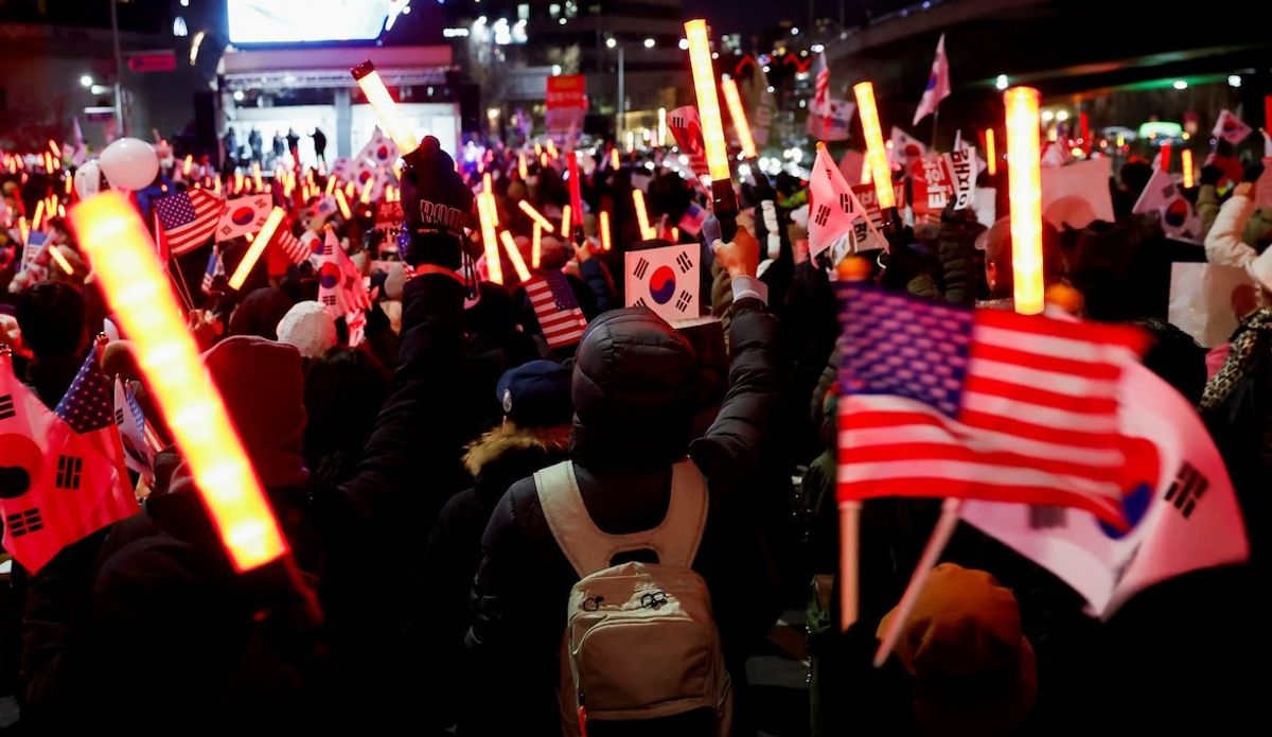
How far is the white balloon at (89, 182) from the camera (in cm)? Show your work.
Edges: (87, 161), (87, 199)
Physical size: about 34.5 cm
Size in the image = 199 - 161 = 38 px
Focal length: about 1110 px
Depth = focal length * physical size / size in the image = 1110 * 34.5 / 38 = 1007.8 cm
